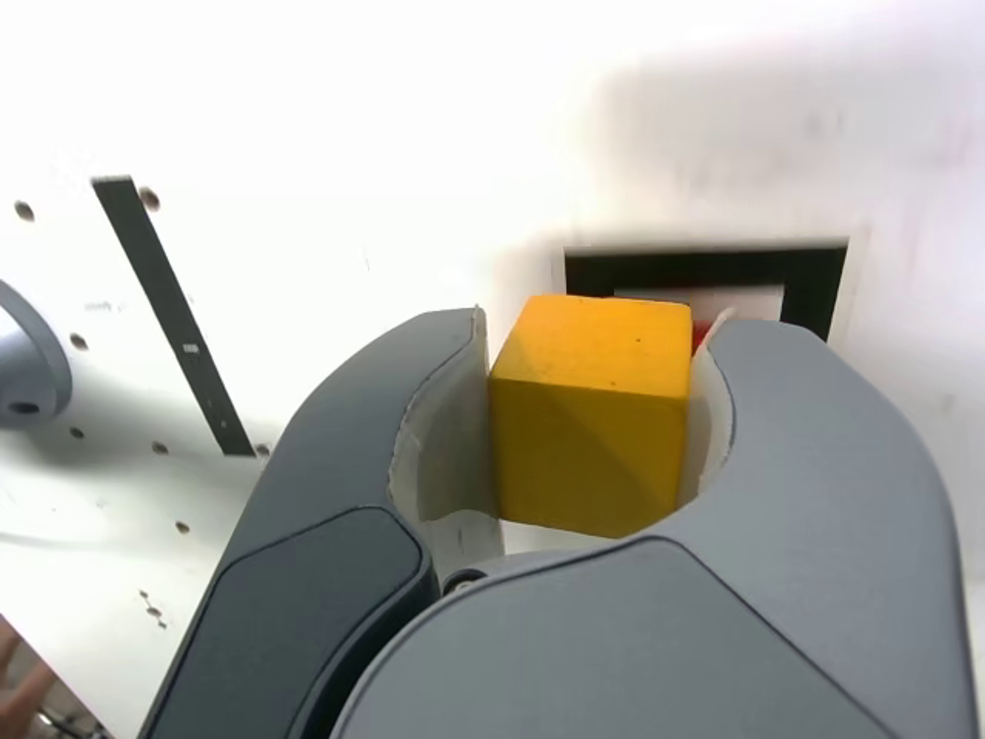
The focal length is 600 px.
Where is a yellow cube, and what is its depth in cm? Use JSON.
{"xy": [593, 401], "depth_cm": 11.6}
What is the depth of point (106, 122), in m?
0.229
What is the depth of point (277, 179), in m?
0.229
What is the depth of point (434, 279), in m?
0.242
